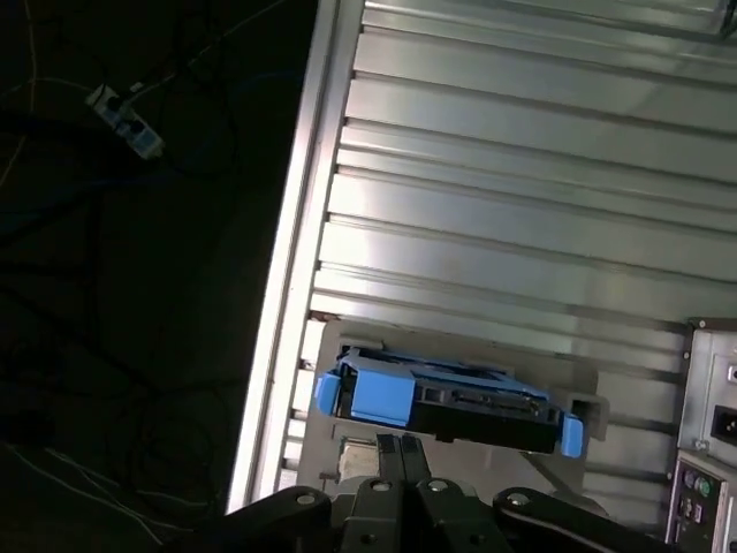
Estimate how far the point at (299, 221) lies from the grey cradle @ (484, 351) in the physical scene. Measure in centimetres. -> 18.0
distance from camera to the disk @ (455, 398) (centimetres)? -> 20.6
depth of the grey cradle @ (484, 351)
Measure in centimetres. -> 35.6
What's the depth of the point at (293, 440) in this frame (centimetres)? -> 36.1
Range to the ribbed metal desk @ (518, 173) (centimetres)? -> 36.6
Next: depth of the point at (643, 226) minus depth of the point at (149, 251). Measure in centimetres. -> -83.3
